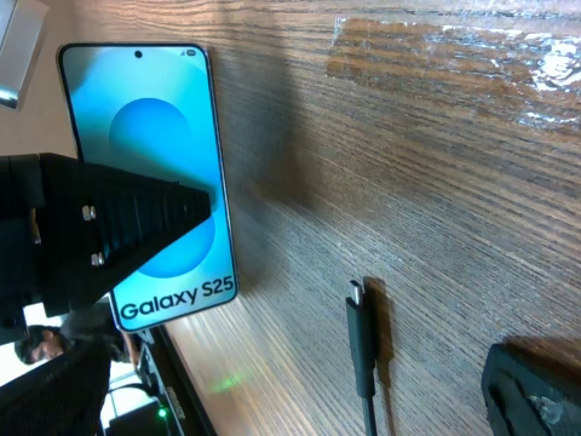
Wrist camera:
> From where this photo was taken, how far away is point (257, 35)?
0.160 metres
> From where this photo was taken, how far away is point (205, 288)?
0.224 metres
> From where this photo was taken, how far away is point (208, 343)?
0.331 metres
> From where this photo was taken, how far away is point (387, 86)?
0.107 metres
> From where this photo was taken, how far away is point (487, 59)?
0.082 metres
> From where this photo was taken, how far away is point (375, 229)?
0.123 metres
